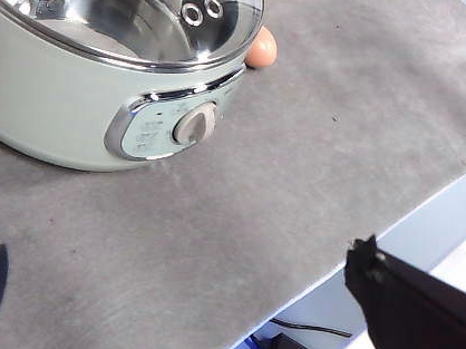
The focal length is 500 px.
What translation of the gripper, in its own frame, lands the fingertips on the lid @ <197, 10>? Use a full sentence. In the end effector's frame, the offset from the fingertips to the lid @ <197, 10> is 0.6 inches right, 1.4 inches up and 13.8 inches forward.
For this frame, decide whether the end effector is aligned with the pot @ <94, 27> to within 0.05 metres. no
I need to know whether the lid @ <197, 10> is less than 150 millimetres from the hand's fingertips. no
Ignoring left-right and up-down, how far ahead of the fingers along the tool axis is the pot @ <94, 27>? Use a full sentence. The approach depth from the fingertips to the pot @ <94, 27> is about 15.5 inches.
